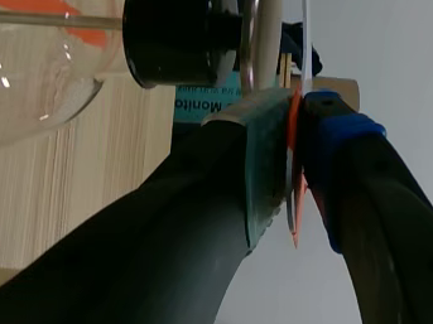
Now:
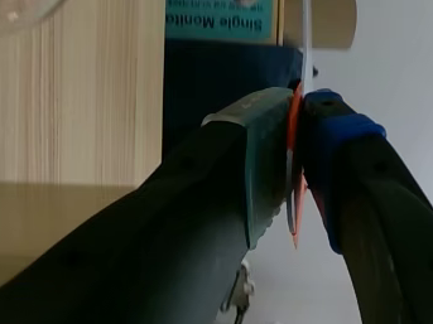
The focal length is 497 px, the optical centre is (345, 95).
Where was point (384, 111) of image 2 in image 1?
hidden
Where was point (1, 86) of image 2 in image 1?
[17, 174]
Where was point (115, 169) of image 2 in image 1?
hidden
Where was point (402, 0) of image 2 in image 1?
[404, 85]
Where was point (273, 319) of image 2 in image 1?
out of view
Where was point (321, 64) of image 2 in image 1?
hidden
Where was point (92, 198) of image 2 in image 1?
hidden
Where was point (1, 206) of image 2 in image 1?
hidden
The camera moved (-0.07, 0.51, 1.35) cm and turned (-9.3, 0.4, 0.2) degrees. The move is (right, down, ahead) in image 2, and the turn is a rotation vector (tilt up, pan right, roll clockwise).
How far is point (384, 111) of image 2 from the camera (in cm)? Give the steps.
In image 1: hidden, so can't triangulate
Depth ≈ 146.2 cm
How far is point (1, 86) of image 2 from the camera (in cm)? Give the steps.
In image 1: (17, 174)
Lens distortion: too large to triangulate
Depth ≈ 27.2 cm
